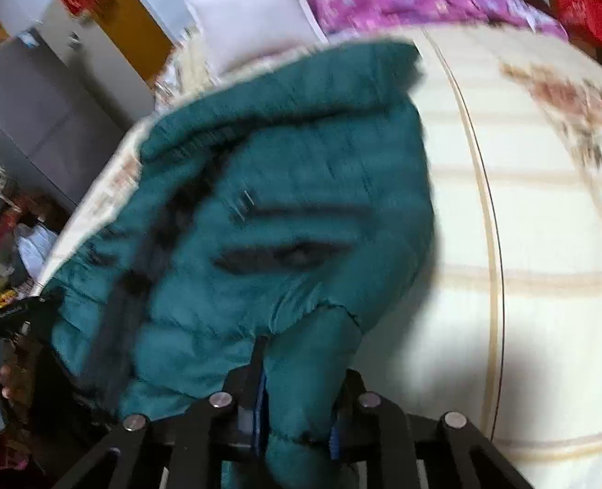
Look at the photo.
<question>Check whether the jacket at (293, 197) lies at a greater depth than the point at (304, 434). (Y/N)</question>
<answer>Y</answer>
